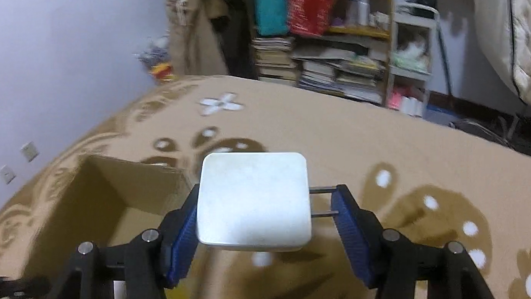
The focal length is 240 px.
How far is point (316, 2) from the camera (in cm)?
82.8
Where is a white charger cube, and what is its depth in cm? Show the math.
Location: (252, 204)
Edge pixels: (197, 201), (309, 201)
Apparent span = 309 - 197 = 112 px
True span: about 4.9 cm
Depth = focal length * true span / apparent span = 240 * 4.9 / 112 = 10.5 cm
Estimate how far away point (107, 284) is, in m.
0.053
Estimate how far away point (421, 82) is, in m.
0.997
